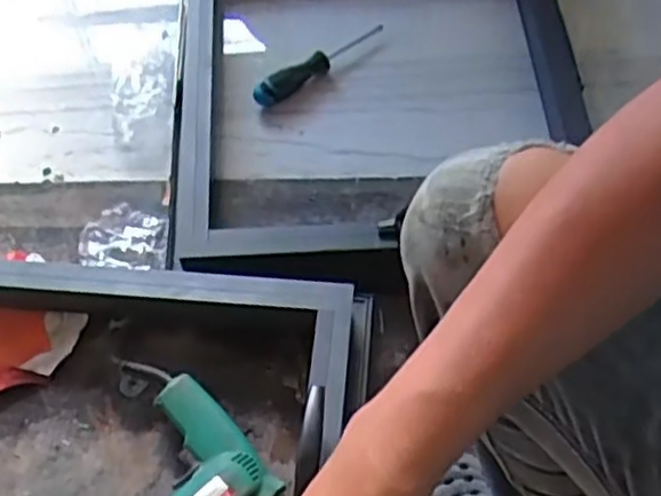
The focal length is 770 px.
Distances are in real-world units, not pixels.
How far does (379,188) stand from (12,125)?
48.2 cm

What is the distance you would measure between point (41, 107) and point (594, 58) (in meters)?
0.75

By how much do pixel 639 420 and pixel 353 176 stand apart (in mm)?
600

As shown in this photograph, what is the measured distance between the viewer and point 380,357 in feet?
2.68

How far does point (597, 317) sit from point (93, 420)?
1.939ft

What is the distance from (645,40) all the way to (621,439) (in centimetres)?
84.2

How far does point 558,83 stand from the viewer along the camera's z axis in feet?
3.37

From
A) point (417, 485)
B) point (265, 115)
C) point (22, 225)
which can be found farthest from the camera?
point (265, 115)

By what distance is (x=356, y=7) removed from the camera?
1128 mm

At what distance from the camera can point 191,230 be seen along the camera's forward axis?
2.820 feet

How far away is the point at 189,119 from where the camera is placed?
961 millimetres

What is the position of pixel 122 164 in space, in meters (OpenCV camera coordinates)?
(-0.259, -0.103, 0.967)

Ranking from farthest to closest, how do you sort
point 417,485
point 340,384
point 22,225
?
point 22,225
point 340,384
point 417,485

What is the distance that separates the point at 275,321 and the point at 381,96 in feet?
1.20

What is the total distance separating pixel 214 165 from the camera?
93.8 cm

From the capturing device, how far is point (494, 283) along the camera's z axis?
0.34 meters

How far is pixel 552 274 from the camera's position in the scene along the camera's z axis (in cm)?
31.8

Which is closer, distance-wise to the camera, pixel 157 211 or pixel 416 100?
pixel 157 211

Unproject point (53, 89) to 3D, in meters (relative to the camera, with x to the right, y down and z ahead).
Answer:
(-0.370, -0.209, 1.039)

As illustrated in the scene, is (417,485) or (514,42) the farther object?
(514,42)

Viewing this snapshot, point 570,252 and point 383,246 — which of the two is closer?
point 570,252

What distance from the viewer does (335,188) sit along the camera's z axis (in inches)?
36.84

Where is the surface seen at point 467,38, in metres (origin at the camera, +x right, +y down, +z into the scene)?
(0.184, -0.281, 1.058)
